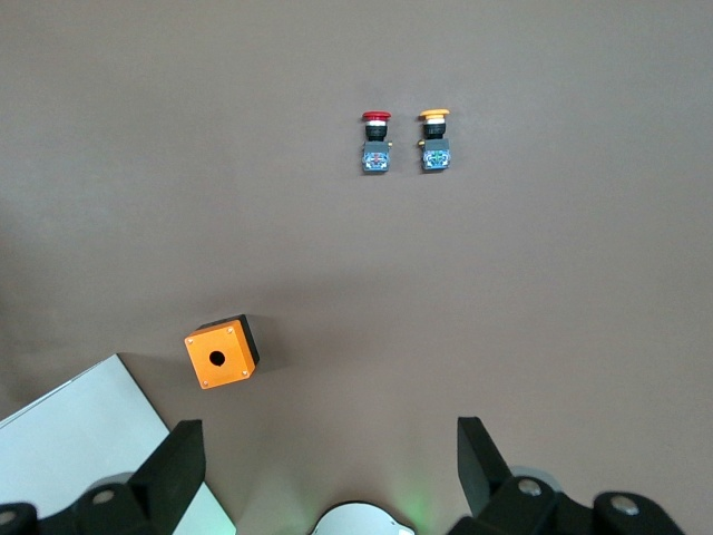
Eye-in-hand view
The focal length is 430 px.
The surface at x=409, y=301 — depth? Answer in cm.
63.7 cm
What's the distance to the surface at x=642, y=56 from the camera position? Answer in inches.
22.6 in
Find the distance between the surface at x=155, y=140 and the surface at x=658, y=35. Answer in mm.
698 mm
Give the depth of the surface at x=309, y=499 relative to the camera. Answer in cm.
69.8 cm
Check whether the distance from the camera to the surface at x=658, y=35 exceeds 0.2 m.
yes
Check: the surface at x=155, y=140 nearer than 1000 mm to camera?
yes
